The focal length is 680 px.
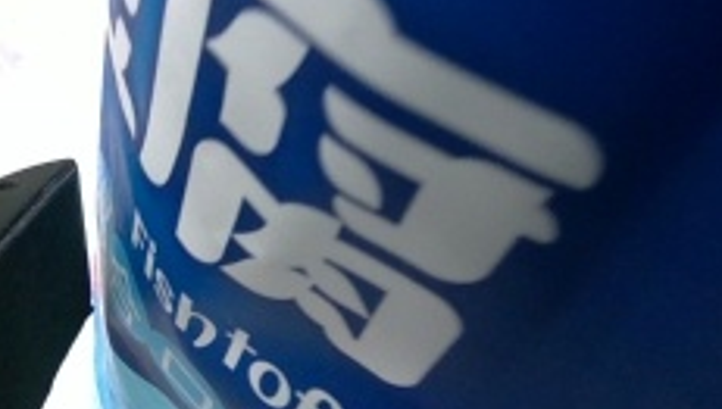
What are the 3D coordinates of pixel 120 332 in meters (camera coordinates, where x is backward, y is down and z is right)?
(-0.087, 0.017, -0.031)

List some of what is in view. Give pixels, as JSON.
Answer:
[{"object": "pouch", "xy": [579, 82]}]

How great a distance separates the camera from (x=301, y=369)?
0.213 feet

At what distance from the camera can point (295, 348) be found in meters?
0.063

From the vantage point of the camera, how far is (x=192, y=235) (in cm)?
6.3

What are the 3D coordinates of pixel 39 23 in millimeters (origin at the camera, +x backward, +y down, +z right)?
(-223, -63, -112)

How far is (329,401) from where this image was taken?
0.215 feet

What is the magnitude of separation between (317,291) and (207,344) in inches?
0.75

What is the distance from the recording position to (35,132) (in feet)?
0.723

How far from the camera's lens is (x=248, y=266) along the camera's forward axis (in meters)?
0.060

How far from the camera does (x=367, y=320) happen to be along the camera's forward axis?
0.057 metres

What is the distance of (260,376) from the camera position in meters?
0.068
